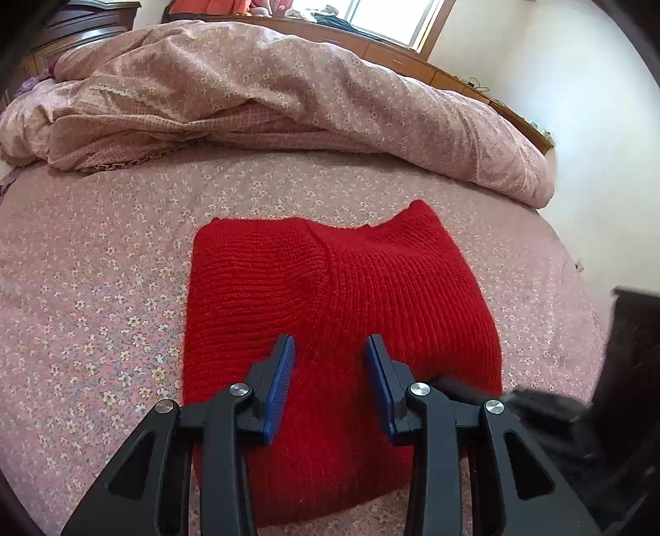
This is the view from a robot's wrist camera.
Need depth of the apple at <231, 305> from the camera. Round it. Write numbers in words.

Not found

distance camera the red sweater at <339, 314>
Round it. Write numbers in words.

Five inches

Is point <315, 388> farther from the camera than point <441, 203>?

No

